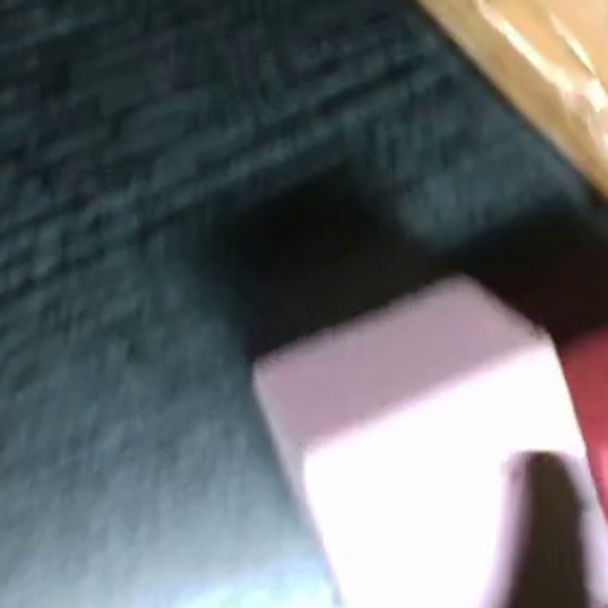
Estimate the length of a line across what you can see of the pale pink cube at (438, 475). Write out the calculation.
True size ≈ 3.8 cm
Edges: (308, 523), (578, 425)
Size in the image = √((578 - 308)² + (523 - 425)²) = 287 px
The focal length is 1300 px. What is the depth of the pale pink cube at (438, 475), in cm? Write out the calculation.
Depth = focal length · true size / size in the image = 1300 · 3.8 / 287 = 17.2 cm
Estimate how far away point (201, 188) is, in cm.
19.5
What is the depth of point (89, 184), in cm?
19.1
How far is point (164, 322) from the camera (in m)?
0.197
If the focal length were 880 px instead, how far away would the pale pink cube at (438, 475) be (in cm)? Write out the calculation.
Depth = focal length · true size / size in the image = 880 · 3.8 / 287 = 11.7 cm
